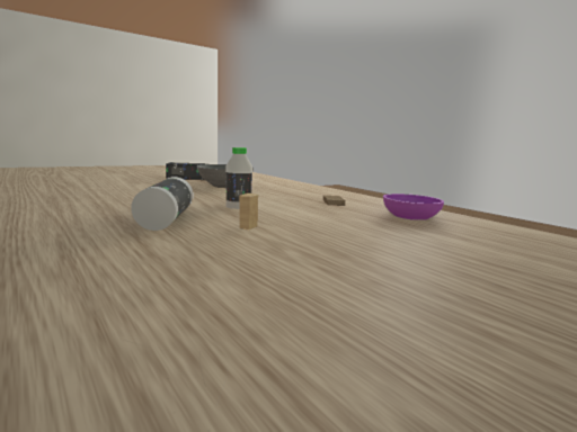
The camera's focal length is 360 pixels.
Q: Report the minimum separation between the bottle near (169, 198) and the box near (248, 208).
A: about 9.8 centimetres
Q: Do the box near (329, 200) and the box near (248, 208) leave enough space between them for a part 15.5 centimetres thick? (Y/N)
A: Y
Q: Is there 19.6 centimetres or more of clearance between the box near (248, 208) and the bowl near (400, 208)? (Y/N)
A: Y
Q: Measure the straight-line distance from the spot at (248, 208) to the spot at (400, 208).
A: about 31.4 centimetres
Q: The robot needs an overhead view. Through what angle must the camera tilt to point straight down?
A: about 77 deg
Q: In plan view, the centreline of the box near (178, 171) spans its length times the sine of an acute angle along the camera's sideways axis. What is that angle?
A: about 85 deg
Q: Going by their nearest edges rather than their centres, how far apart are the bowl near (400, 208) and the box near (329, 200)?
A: about 9.5 centimetres
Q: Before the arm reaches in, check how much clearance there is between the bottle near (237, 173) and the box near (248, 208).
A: about 13.7 centimetres
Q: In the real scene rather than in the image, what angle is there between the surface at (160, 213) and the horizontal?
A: about 90 deg
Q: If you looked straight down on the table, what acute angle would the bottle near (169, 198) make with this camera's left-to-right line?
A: about 86 deg
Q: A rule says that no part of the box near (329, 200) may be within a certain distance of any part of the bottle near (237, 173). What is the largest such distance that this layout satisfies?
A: about 18.0 centimetres
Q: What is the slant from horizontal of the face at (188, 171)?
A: about 90 deg
